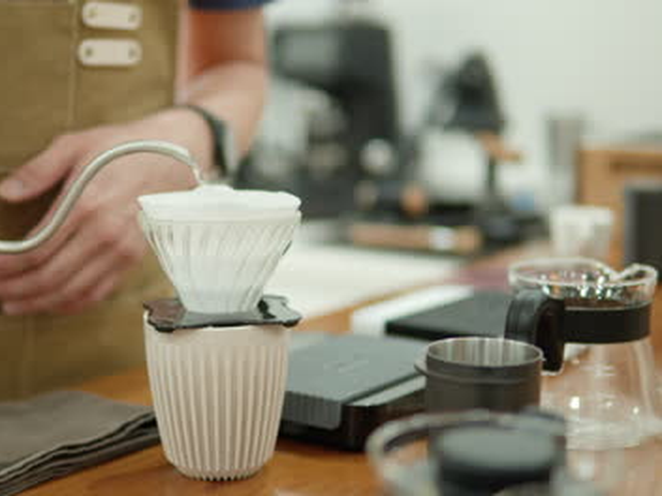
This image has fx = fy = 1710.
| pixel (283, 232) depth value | 952 millimeters |
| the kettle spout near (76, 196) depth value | 1019 millimeters |
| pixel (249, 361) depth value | 954 millimeters |
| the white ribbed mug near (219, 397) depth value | 959 millimeters |
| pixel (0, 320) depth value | 1283 millimeters |
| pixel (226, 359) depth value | 951 millimeters |
